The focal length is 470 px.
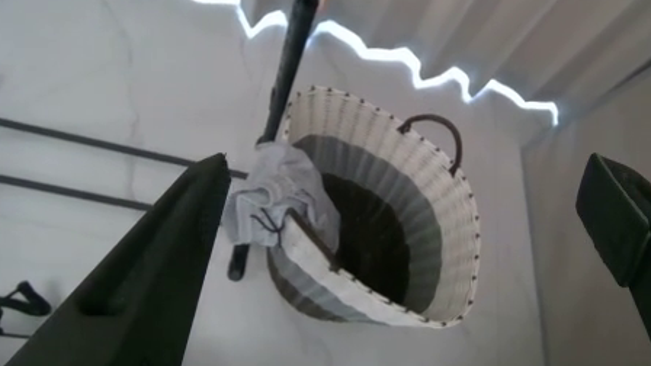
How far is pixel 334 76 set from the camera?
1.536m

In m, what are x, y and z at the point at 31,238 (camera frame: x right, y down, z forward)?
(-0.669, 0.128, 1.133)

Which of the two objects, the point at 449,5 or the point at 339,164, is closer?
the point at 339,164

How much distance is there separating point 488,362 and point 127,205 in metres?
1.041

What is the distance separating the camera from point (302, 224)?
2.589 ft

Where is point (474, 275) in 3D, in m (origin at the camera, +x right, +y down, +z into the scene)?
(0.276, 0.171, 0.848)

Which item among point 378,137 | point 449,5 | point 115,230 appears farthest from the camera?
point 449,5

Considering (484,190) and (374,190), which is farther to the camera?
(484,190)

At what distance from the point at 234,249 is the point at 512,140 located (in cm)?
101.8

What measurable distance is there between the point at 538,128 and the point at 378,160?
2.916 ft

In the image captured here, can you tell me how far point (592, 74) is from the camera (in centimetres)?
150.2

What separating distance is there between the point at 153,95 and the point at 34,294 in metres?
0.594

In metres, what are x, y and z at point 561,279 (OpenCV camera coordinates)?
(0.691, 0.284, 1.314)

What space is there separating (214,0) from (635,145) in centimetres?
133.0

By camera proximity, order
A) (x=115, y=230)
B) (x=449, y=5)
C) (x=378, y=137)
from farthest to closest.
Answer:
(x=449, y=5), (x=115, y=230), (x=378, y=137)

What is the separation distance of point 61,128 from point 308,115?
68.9 cm

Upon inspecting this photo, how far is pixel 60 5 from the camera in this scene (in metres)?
1.403

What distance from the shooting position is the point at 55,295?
1096 millimetres

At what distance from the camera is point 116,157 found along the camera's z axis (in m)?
1.260

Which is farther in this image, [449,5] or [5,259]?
[449,5]

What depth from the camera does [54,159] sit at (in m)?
1.221

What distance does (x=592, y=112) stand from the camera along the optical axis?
137.5cm

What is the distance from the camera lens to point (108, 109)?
1313 mm
